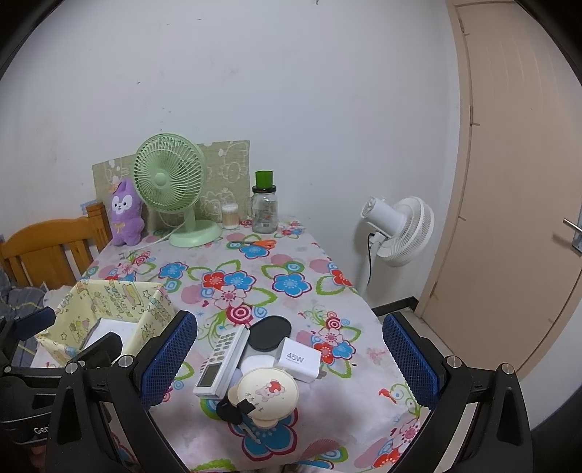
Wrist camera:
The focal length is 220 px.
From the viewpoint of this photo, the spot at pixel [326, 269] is 20.2 inches away.
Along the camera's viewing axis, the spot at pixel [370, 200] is 30.3 inches out.
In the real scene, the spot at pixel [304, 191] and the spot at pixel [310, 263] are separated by 14.3 inches, point to point.
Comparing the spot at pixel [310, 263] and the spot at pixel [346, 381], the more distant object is the spot at pixel [310, 263].
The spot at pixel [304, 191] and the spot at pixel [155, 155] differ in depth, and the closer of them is the spot at pixel [155, 155].
